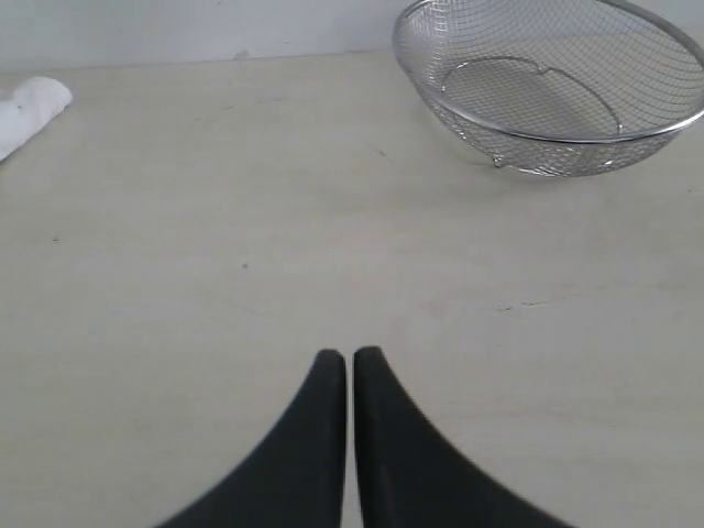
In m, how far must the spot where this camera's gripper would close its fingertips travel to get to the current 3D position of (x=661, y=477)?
0.20

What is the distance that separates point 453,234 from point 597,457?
168 millimetres

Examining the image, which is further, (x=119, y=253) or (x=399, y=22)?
(x=399, y=22)

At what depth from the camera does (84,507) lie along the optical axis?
0.26 m

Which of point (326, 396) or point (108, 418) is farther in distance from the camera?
point (108, 418)

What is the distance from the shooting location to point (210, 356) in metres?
0.32

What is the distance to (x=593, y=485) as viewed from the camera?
9.65 inches

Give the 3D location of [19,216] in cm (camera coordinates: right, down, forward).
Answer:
(-27.0, -2.0, 44.7)

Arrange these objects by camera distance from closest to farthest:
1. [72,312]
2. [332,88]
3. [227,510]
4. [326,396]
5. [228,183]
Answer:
[227,510], [326,396], [72,312], [228,183], [332,88]

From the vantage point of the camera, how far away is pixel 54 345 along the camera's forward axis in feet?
1.11

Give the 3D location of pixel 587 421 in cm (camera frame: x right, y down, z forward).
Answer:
(11.7, 8.9, 26.8)

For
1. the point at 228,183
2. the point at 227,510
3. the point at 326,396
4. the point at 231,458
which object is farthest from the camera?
the point at 228,183

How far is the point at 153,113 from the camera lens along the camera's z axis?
56.4cm

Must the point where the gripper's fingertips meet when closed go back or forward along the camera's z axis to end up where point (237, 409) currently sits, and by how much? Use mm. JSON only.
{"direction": "forward", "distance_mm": 172}

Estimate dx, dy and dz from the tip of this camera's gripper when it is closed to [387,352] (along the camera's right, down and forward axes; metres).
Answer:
(0.020, 0.030, 0.190)

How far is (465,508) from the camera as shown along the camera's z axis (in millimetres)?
62

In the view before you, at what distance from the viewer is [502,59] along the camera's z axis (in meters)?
0.58

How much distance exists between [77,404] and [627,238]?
35.2 centimetres

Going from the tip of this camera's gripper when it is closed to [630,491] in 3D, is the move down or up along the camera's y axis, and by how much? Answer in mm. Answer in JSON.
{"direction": "down", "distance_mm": 77}

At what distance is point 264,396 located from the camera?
29.6 centimetres

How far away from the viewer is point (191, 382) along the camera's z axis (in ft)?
1.01

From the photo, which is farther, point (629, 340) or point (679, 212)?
point (679, 212)

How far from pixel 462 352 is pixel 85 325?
0.24 metres

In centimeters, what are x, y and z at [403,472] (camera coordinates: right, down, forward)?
(0.7, 3.0, 7.1)

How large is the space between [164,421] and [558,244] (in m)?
0.26

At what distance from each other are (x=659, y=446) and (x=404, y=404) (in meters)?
0.22

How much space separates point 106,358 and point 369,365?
0.888ft
